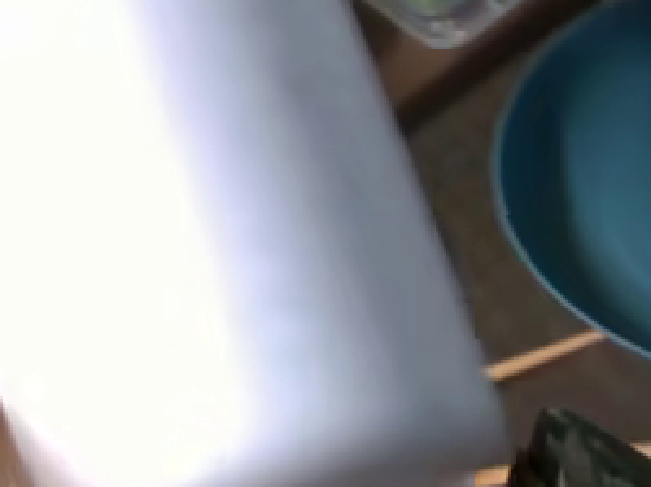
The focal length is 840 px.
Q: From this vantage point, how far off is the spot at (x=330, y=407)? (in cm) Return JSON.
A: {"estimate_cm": 9.0}
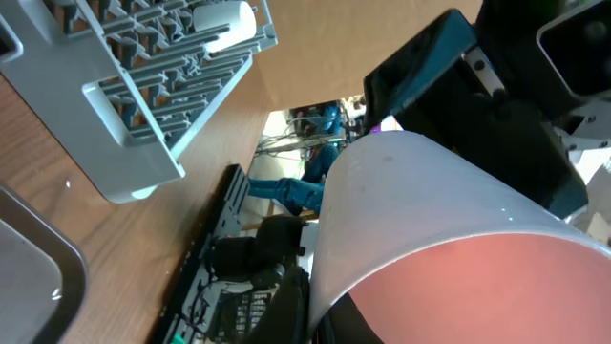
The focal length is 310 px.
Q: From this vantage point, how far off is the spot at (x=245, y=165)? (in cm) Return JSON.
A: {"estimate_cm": 69.3}
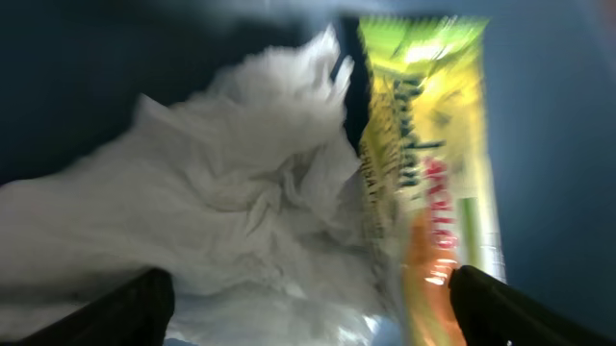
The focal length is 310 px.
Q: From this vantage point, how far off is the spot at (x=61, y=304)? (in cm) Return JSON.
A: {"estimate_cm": 8.8}
